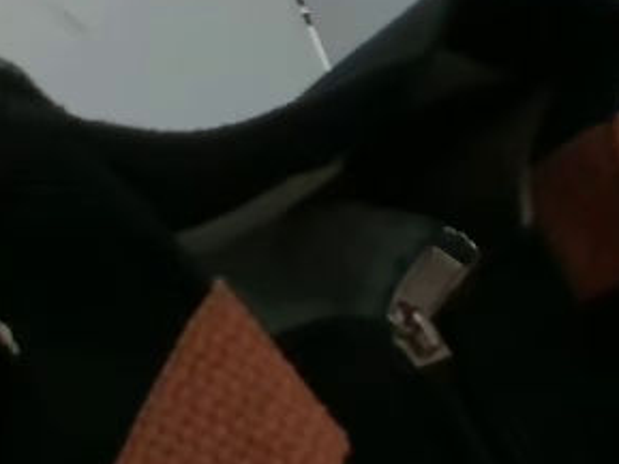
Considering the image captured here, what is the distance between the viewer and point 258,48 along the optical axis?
0.87 metres

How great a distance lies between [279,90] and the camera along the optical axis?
874 mm

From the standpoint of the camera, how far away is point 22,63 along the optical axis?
2.657 ft

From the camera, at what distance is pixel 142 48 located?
0.84 meters

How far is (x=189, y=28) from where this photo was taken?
0.86m

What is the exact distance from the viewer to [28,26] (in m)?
0.82

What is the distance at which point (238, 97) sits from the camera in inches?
33.98
